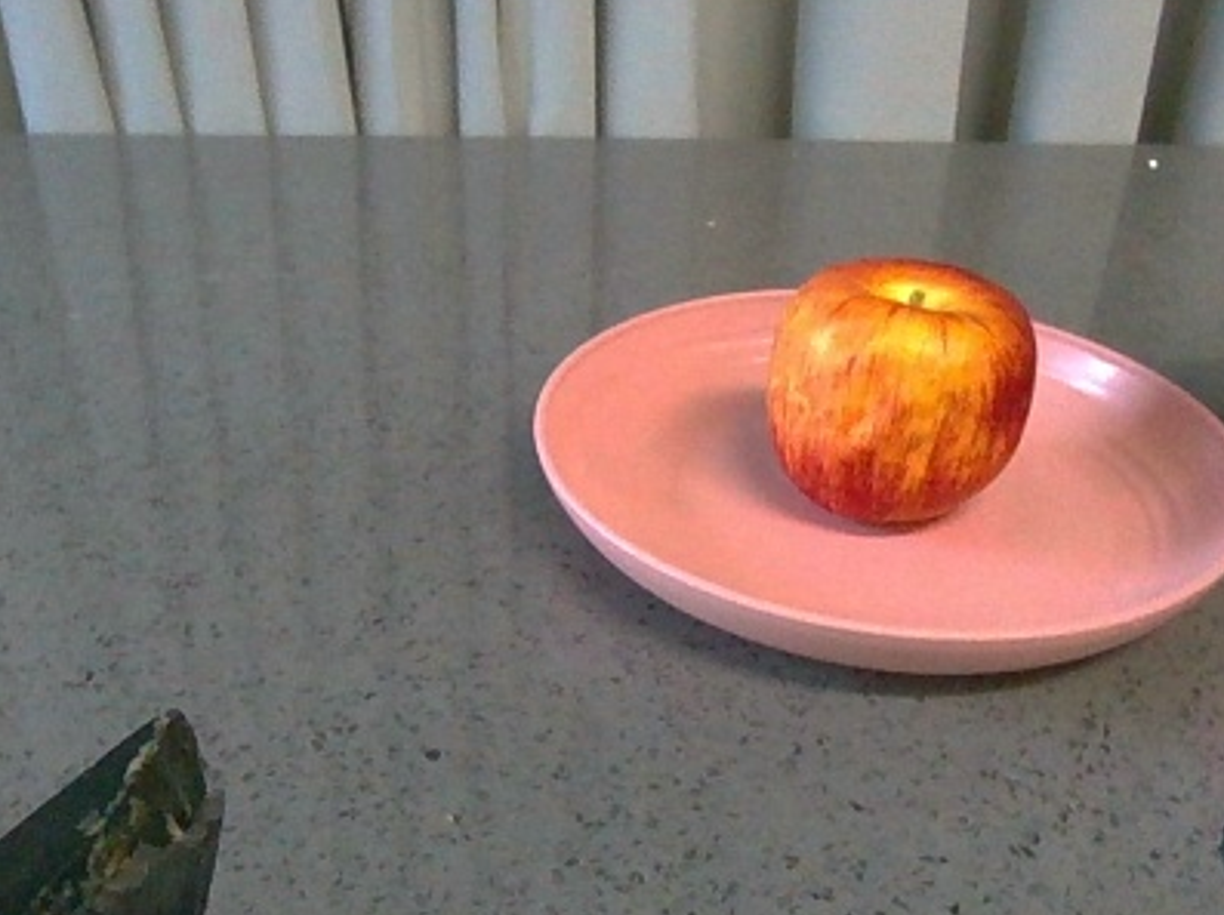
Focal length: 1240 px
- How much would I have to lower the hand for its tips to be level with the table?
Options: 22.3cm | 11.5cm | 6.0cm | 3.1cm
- 11.5cm
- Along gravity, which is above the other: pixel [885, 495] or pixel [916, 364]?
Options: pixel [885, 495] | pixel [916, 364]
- pixel [916, 364]
